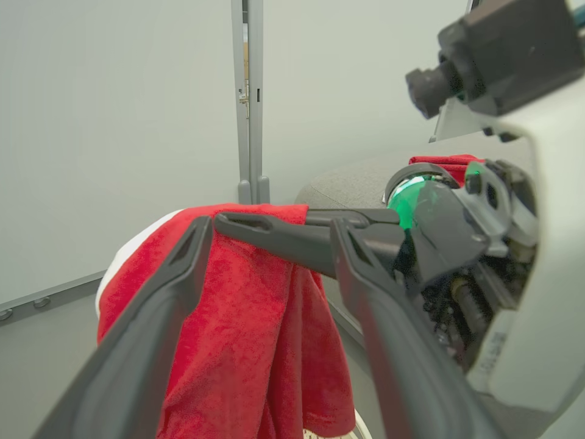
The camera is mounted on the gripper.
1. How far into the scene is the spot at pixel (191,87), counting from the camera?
about 68.5 centimetres
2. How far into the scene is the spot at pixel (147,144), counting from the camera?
about 67.9 centimetres
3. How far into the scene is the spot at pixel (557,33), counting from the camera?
about 8.0 centimetres
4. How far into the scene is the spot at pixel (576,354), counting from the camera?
about 8.3 centimetres
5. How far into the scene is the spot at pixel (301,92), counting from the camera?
about 88.0 centimetres
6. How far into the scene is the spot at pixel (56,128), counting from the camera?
about 55.1 centimetres
